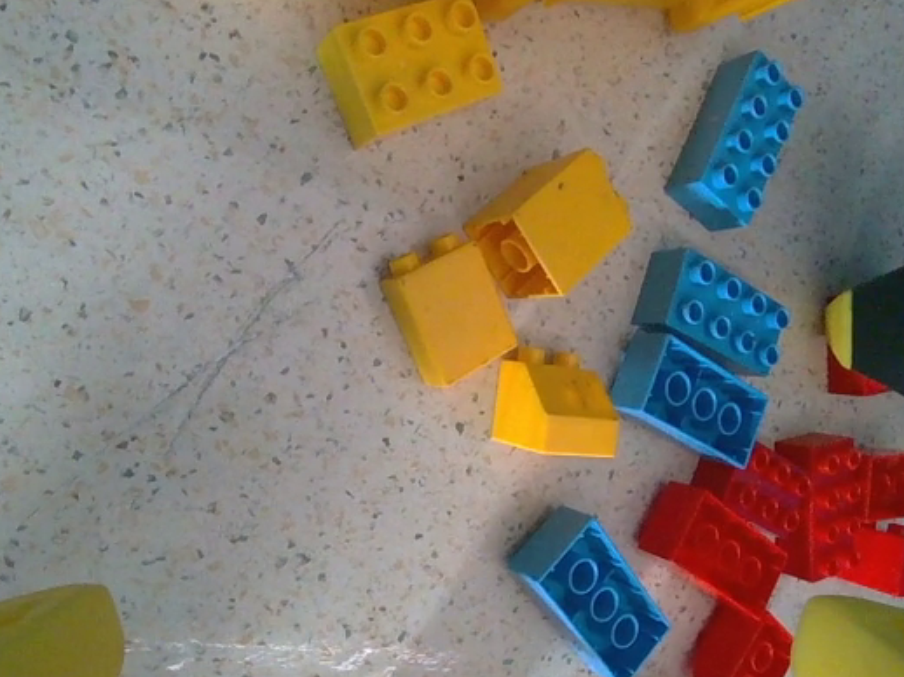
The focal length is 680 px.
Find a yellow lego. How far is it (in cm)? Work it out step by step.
Position in the image: (416, 63)
Endpoints: (334, 92), (484, 34)
Apparent size = √((484 − 334)² + (92 − 34)²) = 161 px
Real size ≈ 5.0 cm
Distance = focal length × real size / apparent size = 680 × 5.0 / 161 = 21.1 cm
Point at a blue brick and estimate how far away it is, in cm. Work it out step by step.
Position in the image: (571, 562)
Endpoints: (562, 620), (628, 566)
Apparent size = √((628 − 562)² + (620 − 566)²) = 85 px
Real size ≈ 3.2 cm
Distance = focal length × real size / apparent size = 680 × 3.2 / 85 = 25.6 cm
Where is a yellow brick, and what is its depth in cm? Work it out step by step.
Position in the image: (447, 304)
Endpoints: (426, 262), (477, 369)
Apparent size = √((477 − 426)² + (369 − 262)²) = 119 px
Real size ≈ 3.8 cm
Distance = focal length × real size / apparent size = 680 × 3.8 / 119 = 21.7 cm
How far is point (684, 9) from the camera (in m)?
0.258
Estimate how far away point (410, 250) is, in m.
0.225
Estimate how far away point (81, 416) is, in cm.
18.4
